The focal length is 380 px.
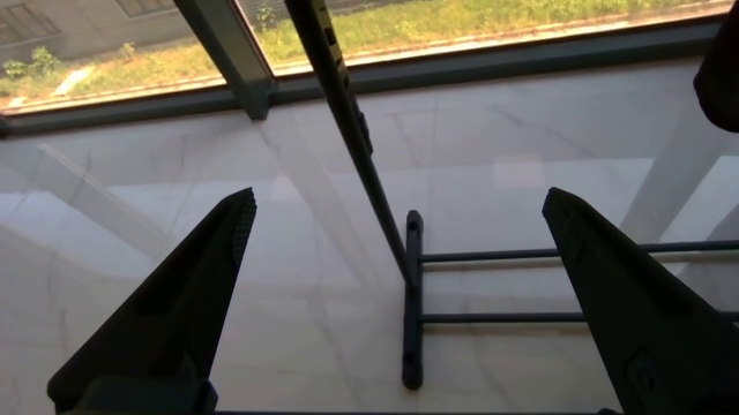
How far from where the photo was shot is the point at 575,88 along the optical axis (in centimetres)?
91.2

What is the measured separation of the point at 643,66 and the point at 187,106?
1.247 m

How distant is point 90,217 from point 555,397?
118.2 centimetres

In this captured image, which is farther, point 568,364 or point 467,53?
point 467,53

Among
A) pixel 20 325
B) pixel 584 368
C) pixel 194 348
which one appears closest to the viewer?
pixel 194 348

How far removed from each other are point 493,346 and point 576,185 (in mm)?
379

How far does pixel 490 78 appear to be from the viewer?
0.988m

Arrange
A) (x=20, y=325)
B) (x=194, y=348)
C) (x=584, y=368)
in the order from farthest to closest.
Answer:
(x=20, y=325)
(x=584, y=368)
(x=194, y=348)

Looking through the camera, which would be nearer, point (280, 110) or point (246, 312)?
point (246, 312)

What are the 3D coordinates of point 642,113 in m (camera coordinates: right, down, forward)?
(0.605, -0.204, 0.831)

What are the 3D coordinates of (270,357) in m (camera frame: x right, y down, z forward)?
(-0.184, 0.291, 0.725)

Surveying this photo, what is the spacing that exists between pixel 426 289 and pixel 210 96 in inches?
34.82

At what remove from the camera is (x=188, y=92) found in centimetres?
119.2

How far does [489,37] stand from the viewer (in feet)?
3.305

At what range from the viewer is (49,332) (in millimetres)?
857

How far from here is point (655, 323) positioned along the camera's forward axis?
5.72 inches

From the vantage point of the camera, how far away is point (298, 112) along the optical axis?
109.4 centimetres

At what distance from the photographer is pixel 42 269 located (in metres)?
0.971

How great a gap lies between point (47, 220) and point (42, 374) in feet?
1.551

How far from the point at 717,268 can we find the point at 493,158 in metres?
0.432

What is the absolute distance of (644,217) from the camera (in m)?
0.709

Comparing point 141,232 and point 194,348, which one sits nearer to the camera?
point 194,348

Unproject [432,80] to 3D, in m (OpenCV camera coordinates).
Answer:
(0.175, -0.337, 1.013)
